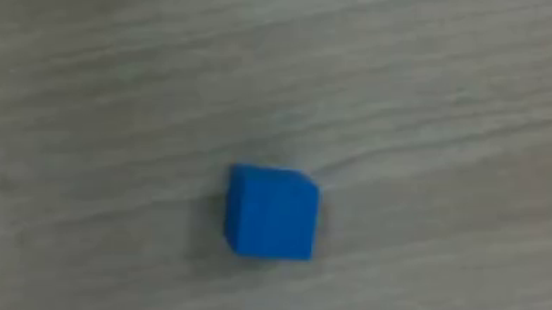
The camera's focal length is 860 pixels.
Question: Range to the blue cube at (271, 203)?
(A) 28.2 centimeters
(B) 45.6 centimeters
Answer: A

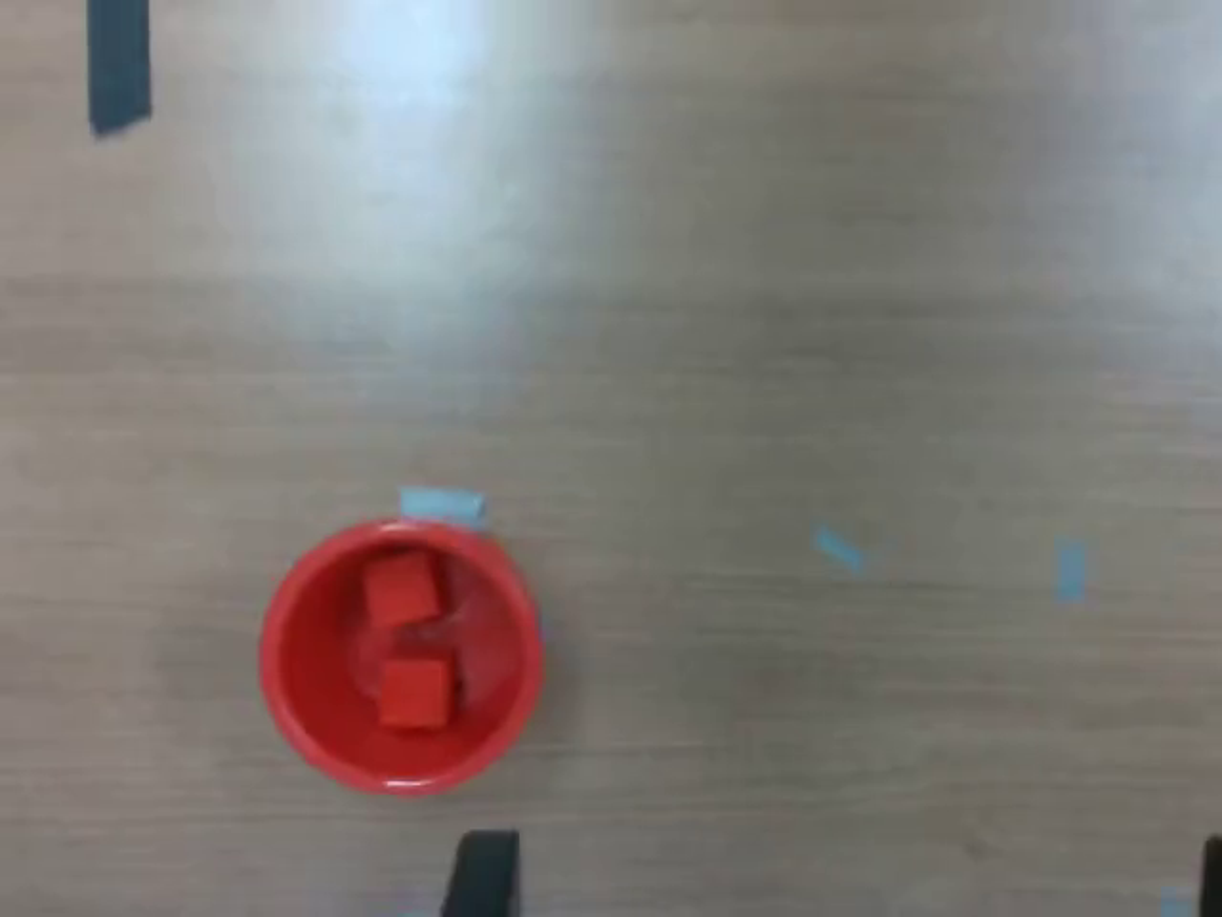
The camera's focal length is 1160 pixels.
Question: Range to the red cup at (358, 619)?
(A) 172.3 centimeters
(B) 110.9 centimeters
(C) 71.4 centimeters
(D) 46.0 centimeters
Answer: D

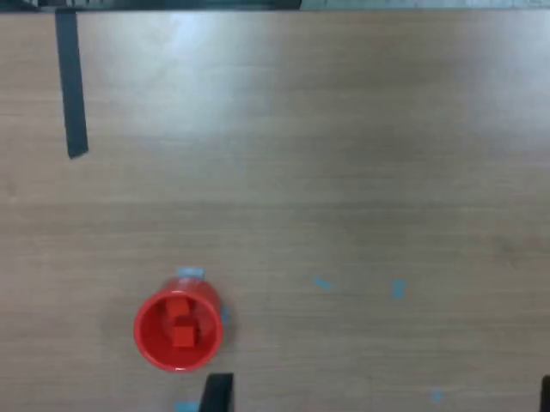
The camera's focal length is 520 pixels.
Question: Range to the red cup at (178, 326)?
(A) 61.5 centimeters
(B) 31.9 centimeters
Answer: A

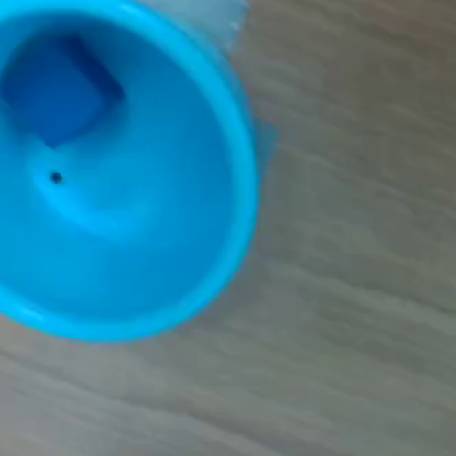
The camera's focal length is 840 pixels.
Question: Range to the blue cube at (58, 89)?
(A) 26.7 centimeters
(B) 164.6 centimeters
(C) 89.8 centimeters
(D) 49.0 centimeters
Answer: A

